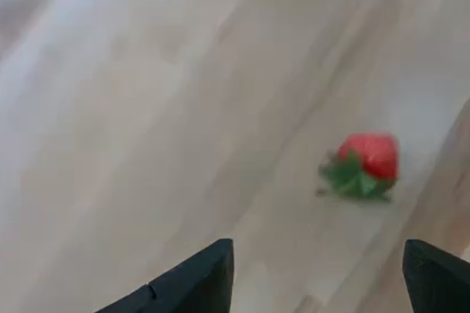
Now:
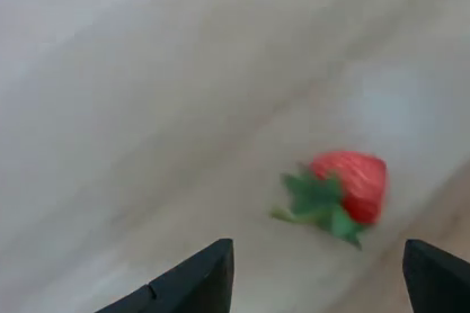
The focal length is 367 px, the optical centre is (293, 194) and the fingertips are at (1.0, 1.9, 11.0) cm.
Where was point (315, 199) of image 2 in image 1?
[345, 176]
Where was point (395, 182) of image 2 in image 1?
[406, 146]
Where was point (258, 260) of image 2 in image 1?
[318, 232]
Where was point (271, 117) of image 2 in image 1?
[297, 125]
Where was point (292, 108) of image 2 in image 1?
[311, 114]
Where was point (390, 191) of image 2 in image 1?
[406, 153]
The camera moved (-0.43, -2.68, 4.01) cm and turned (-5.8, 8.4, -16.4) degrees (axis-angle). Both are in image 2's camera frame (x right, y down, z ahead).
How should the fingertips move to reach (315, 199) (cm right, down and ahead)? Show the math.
Same point in image 1: (345, 176)
Lens distortion: small
Corrected for the turn = (345, 176) rotated by (5.8, -8.4, 16.4) degrees = (300, 147)
Shift in y = 147 - 199 = -52 px
Pixels from centre = 147 - 194 = -47 px
Depth = (focal length · move down - pixels from centre · move ahead) / shift = (367 · (-2.68) - (-47) · 4.01) / (-52) = (-983.56 - (-188.47)) / (-52) = -795.09 / (-52) = 15.3 cm
Right of the camera = (x - centre x) · depth / focal length = (315 - 293) · 15.3 / 367 = 0.9 cm
Down from the camera = (y - centre y) · depth / focal length = (199 - 194) · 15.3 / 367 = 0.2 cm
Offset = (right, down, depth) - fingertips = (0.9, 0.2, 15.3) - (1.0, 1.9, 11.0) = (-0.1, -1.7, 4.3) cm
Between the fingers? no
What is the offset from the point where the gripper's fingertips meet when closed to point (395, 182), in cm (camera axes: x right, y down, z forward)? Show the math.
Same point in image 1: (406, 146)
Lens distortion: small
Corrected for the turn = (406, 146) rotated by (5.8, -8.4, 16.4) degrees = (365, 136)
Shift in y = 136 - 182 = -46 px
Pixels from centre = 136 - 194 = -58 px
Depth = (focal length · move down - pixels from centre · move ahead) / shift = (367 · (-2.68) - (-58) · 4.01) / (-46) = (-983.56 - (-232.58)) / (-46) = -750.98 / (-46) = 16.3 cm
Right of the camera = (x - centre x) · depth / focal length = (395 - 293) · 16.3 / 367 = 4.5 cm
Down from the camera = (y - centre y) · depth / focal length = (182 - 194) · 16.3 / 367 = -0.5 cm
Offset = (right, down, depth) - fingertips = (4.5, -0.5, 16.3) - (1.0, 1.9, 11.0) = (3.5, -2.4, 5.3) cm
Between the fingers? no
